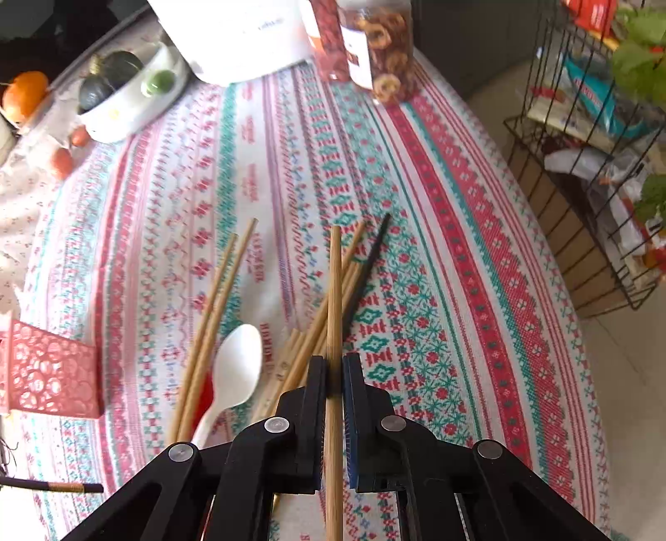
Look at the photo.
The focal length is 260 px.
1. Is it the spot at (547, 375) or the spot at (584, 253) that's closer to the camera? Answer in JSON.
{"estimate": "spot at (547, 375)"}
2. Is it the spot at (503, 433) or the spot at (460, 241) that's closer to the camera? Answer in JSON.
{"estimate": "spot at (503, 433)"}
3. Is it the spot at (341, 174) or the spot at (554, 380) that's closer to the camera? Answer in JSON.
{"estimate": "spot at (554, 380)"}
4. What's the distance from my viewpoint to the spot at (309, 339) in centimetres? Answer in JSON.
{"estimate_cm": 18.3}
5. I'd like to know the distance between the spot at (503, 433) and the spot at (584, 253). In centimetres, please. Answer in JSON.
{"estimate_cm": 30.8}
